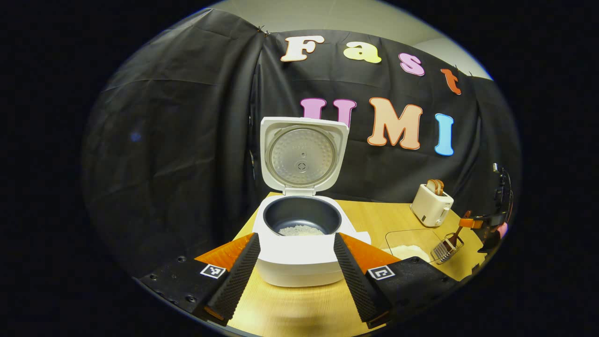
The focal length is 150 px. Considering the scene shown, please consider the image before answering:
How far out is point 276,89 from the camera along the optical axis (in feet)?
2.395

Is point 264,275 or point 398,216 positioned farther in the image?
point 398,216

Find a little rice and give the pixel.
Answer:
(302,230)

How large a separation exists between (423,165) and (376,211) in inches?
17.71

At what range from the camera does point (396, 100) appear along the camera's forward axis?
582mm

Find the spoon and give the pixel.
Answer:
[461, 227]

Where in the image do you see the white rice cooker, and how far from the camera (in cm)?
(299,262), 17.9 cm

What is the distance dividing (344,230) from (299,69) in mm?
906

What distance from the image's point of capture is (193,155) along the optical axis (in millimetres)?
467

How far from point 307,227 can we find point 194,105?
2.123 feet

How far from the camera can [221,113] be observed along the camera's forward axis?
1.874 ft

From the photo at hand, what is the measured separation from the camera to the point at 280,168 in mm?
414

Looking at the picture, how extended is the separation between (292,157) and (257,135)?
0.487 meters

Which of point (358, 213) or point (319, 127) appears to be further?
point (358, 213)

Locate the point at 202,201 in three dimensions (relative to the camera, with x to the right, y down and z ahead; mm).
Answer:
(-401, 144, 521)

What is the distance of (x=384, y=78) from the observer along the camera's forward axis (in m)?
0.551

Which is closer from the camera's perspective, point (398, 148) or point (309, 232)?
point (309, 232)

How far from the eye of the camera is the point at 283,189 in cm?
44.4

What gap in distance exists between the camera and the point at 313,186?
1.470 feet

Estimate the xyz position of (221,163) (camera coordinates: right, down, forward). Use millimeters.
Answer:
(-368, -46, 646)
